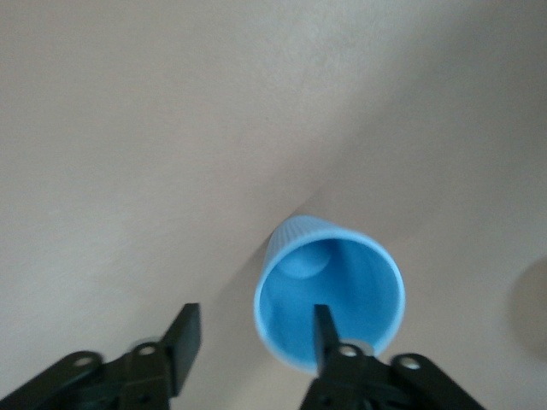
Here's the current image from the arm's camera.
How far into the scene is the spot at [326, 302], counting from the camera? Reply in plain English.
Approximately 24.7 cm.

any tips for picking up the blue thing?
grip it gently, don't squash it

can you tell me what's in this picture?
an empty blue cup sits on a plain pale surface, with two black gripper fingers reaching in from the bottom edge.

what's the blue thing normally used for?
it's normally used for holding drinks.

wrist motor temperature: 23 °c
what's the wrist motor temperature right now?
23 °c

